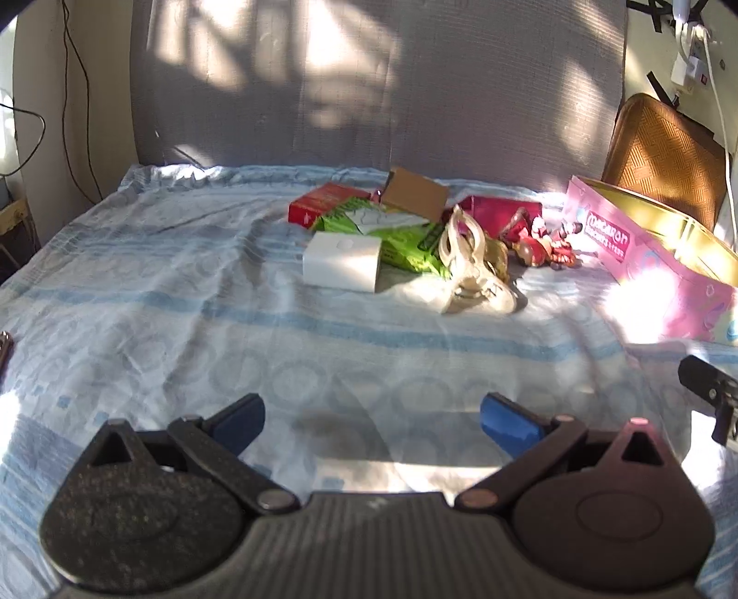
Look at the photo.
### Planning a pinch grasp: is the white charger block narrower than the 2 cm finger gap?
Nope.

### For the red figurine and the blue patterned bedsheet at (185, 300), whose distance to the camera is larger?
The red figurine.

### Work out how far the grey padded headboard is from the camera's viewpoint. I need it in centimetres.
40.3 cm.

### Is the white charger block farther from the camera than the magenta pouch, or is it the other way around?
The magenta pouch.

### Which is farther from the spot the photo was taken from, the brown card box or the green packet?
The brown card box.

